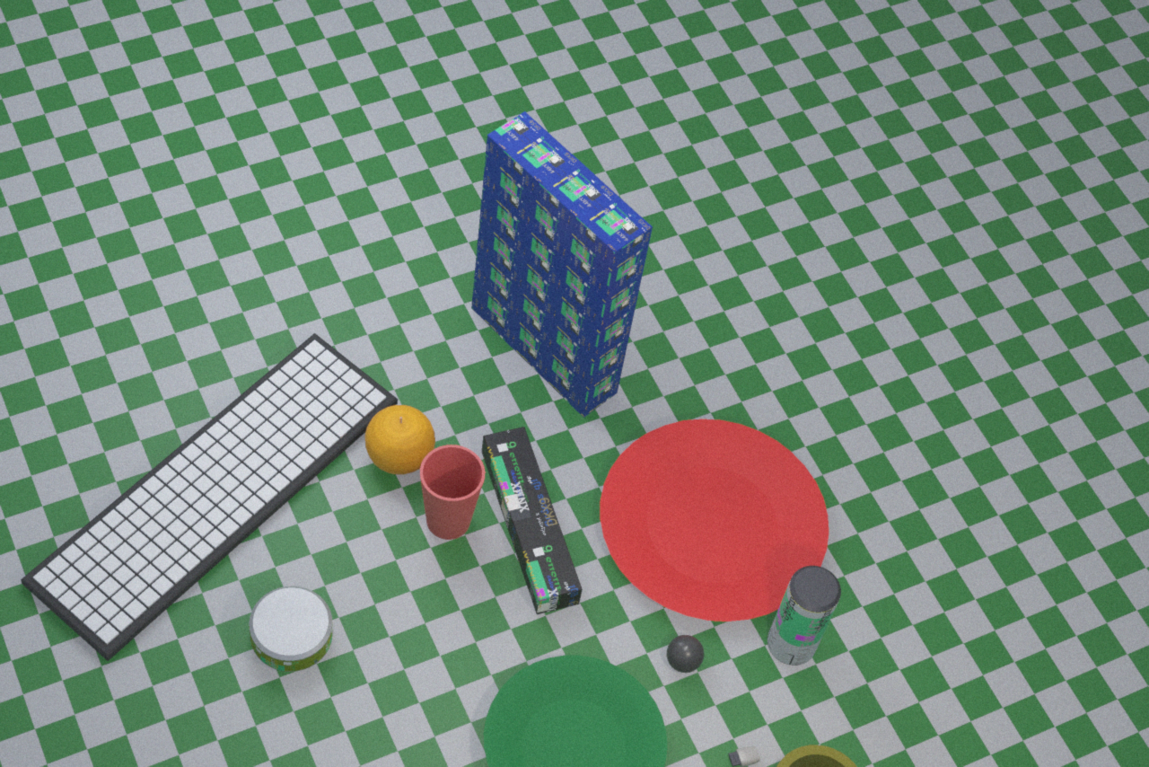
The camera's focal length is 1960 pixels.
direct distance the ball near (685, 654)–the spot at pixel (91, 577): 62 cm
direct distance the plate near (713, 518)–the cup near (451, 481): 29 cm
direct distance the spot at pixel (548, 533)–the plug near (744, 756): 31 cm
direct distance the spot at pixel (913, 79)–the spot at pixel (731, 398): 58 cm
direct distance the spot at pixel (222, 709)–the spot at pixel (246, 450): 30 cm
